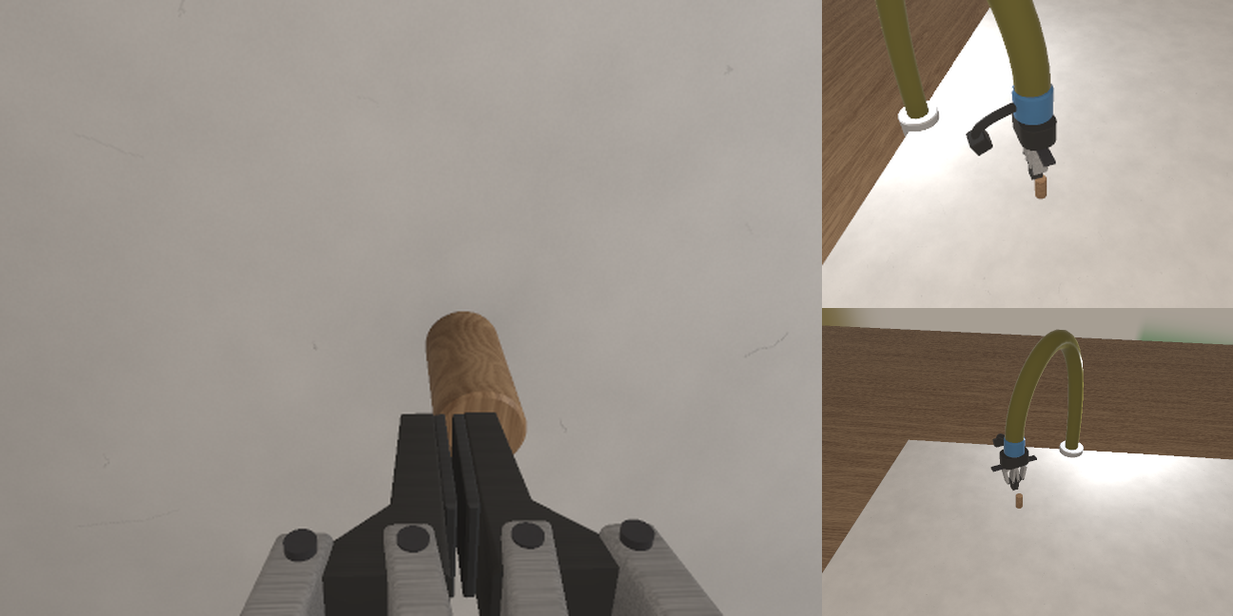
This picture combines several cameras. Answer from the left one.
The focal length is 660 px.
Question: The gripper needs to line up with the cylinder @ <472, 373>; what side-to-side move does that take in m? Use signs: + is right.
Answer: 0.009

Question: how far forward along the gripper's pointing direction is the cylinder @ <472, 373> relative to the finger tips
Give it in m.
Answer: 0.033

